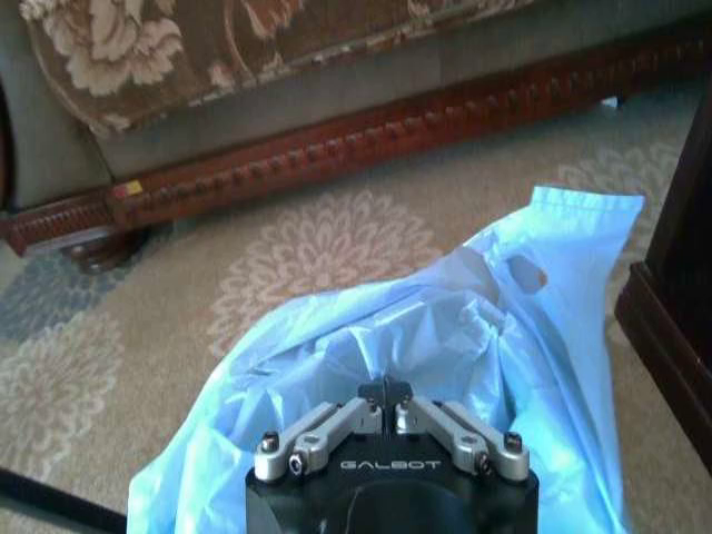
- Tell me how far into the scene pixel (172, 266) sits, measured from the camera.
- 82.1 cm
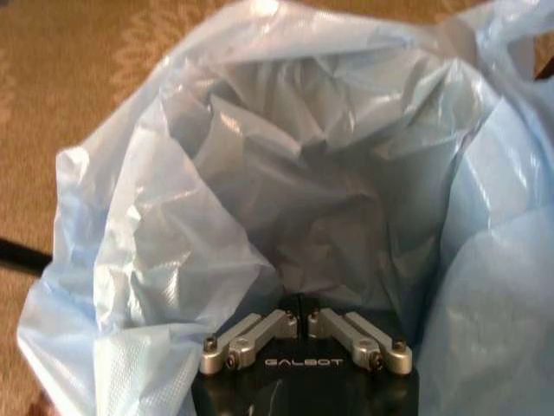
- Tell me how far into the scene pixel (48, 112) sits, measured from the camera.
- 49.7 cm
